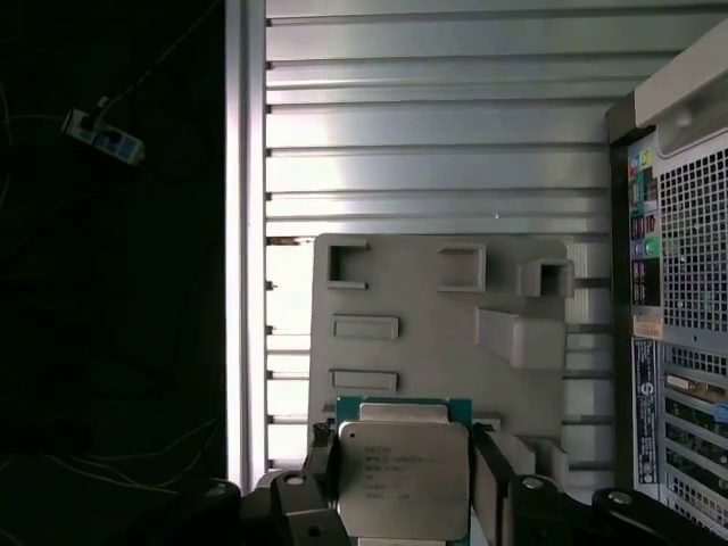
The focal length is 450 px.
- Judging from the image, how far is the grey fixture plate at (438, 341) from pixel (526, 145) in centimetres? Round it.
- 19 cm
- Judging from the image, how far is the cpu at (404, 480) from pixel (704, 218) in centimetres? Round it.
- 27 cm
- Judging from the image, how far is pixel (176, 206) from pixel (539, 34) in centimetres? Round it.
- 106 cm
- Judging from the image, how far is pixel (114, 267) from pixel (539, 328) in centimetres? Round it.
- 125 cm
